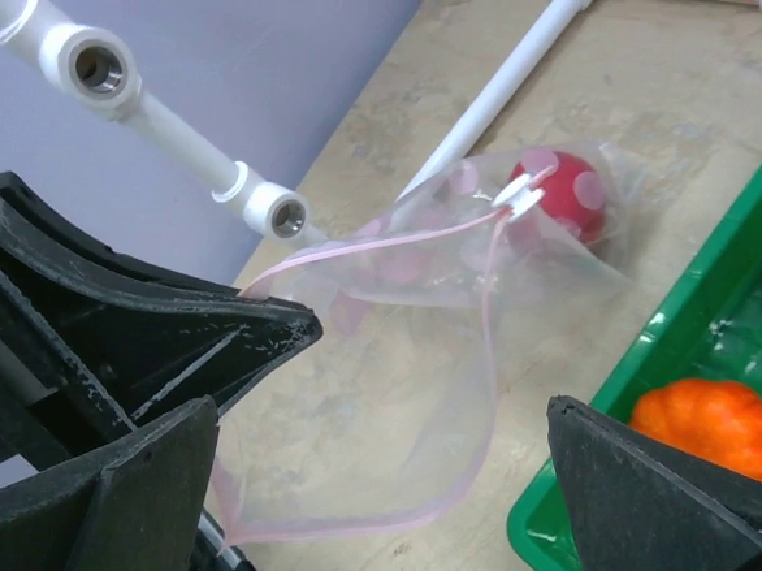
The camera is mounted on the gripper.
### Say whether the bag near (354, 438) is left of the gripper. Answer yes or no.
Yes.

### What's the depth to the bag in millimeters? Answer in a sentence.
It's 472 millimeters away.

